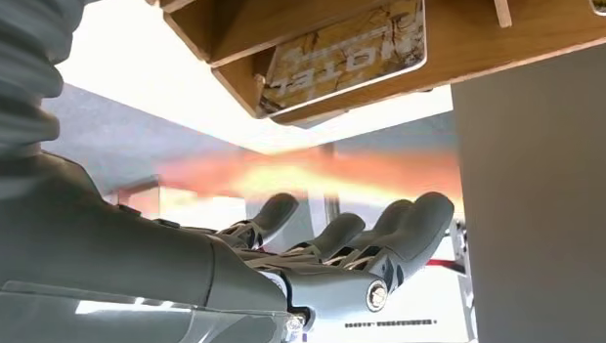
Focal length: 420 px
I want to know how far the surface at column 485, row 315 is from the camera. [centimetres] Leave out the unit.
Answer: 22.5
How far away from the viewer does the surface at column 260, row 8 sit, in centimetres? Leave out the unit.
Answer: 15.5
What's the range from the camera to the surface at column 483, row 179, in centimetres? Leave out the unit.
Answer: 25.8
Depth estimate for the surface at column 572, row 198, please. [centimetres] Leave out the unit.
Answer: 22.3
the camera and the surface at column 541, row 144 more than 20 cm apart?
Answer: yep
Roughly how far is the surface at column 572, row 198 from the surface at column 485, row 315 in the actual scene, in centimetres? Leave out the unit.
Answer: 8.2
